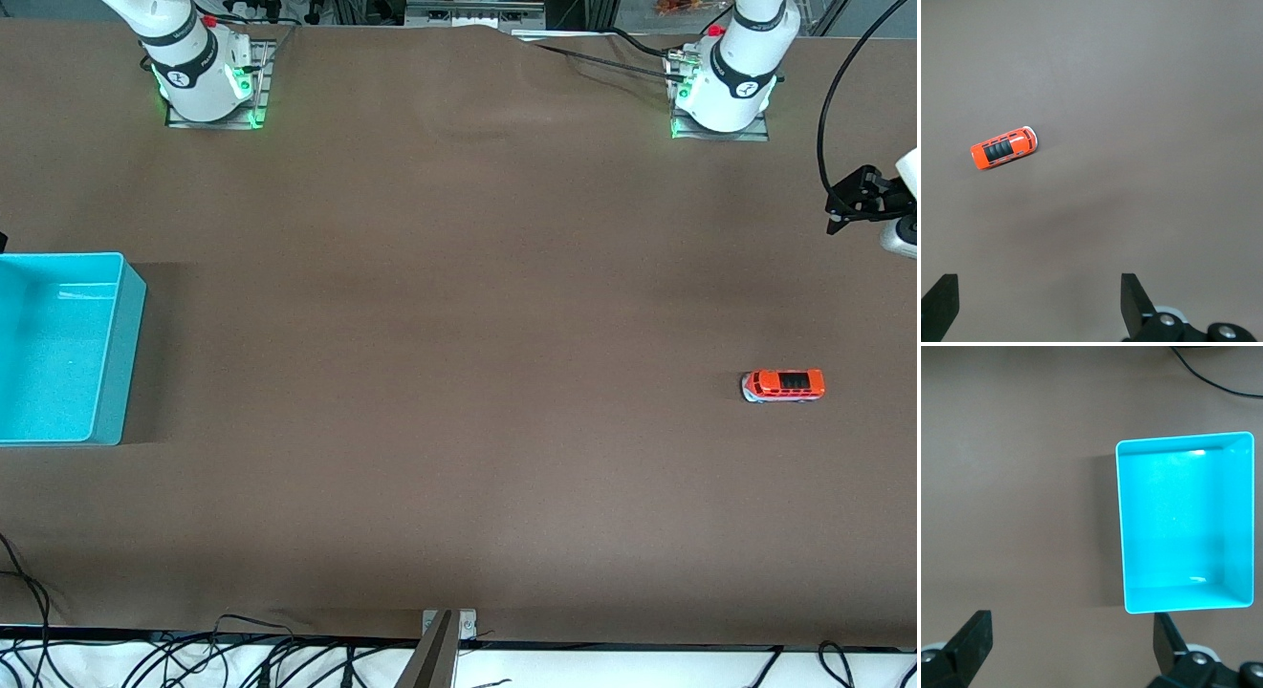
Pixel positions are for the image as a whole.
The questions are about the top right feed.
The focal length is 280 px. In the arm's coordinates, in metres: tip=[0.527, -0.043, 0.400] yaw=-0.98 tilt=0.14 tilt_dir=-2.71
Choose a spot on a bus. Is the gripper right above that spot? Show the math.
Bus: at (1004, 149)
Going straight down, the gripper lands at: (1057, 159)
Error right in the image ≈ -0.094 m
Error up in the image ≈ 0.029 m
Image right, in the arm's axes = (cos(yaw), sin(yaw)) = (cos(-0.98), sin(-0.98)) = (0.557, -0.830)
Image up, in the arm's axes = (-sin(yaw), cos(yaw)) = (0.830, 0.557)
Move = error right × image right + error up × image up = -0.094 × (0.557, -0.830) + 0.029 × (0.830, 0.557) = (-0.028, 0.094) m
New position = tip + move = (0.527, -0.043) + (-0.028, 0.094) = (0.499, 0.051) m
Length of the move = √((-0.028)² + 0.094²) = 0.098 m
Lined up (within 0.02 m)? 0.098 ≥ 0.02, so no
